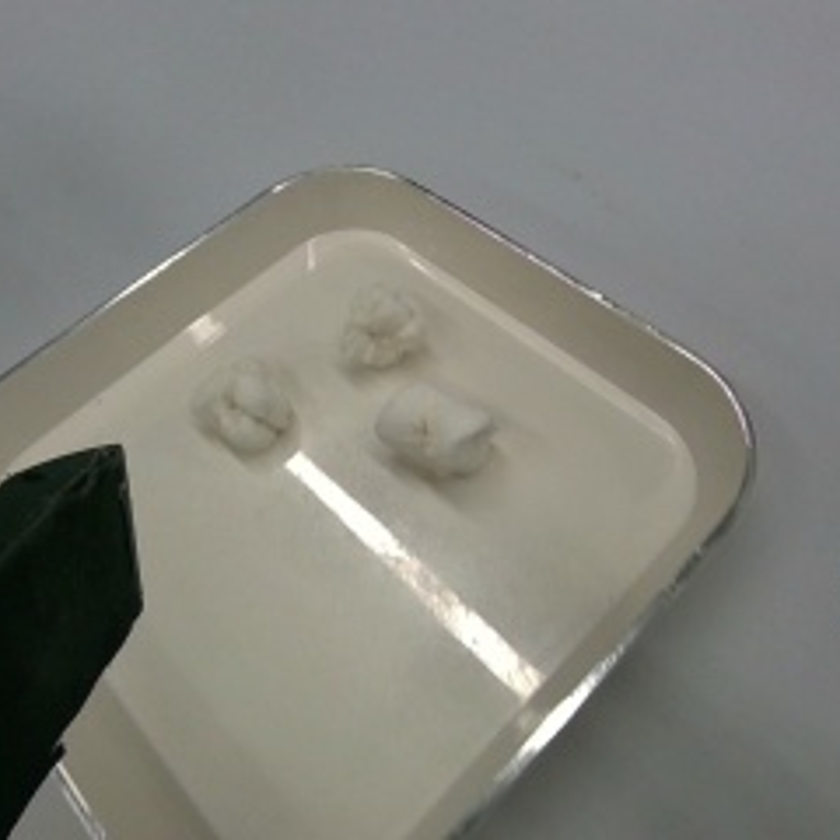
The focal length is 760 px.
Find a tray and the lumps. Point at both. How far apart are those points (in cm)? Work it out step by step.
Tray: pixel (719, 428), depth ≈ 16.4 cm
Lumps: pixel (435, 428), depth ≈ 16.5 cm
Gap in the image plane ≈ 6.1 cm
Depth gap = 16.5 - 16.4 = 0.1 cm
Total distance = √(gap in the image plane² + depth gap²) = √(6.1² + 0.1²) = 6.1 cm
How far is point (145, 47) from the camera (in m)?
0.30
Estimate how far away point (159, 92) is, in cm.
28.3
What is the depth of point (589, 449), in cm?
17.8
